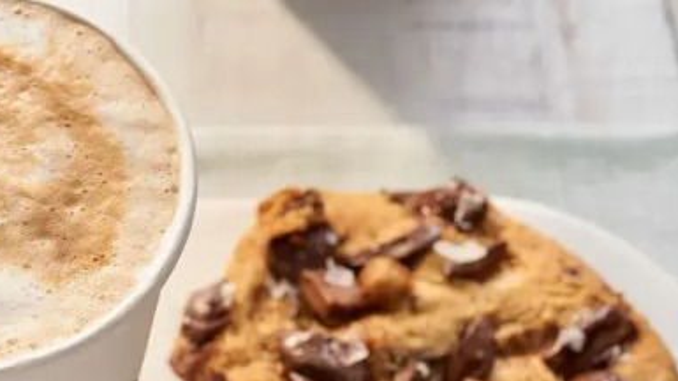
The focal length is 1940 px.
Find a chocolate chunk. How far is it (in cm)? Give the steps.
Pixel: (398, 247)
Opposite edges: (346, 263), (441, 233)
Apparent size = √((441 − 346)² + (263 − 233)²) = 100 px
Actual size ≈ 1.9 cm
Distance = focal length × actual size / apparent size = 1940 × 1.9 / 100 = 36.9 cm
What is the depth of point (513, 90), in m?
0.464
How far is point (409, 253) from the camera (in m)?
0.372
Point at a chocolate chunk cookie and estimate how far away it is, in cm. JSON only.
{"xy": [444, 355], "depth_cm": 36.2}
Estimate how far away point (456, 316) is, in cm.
36.5
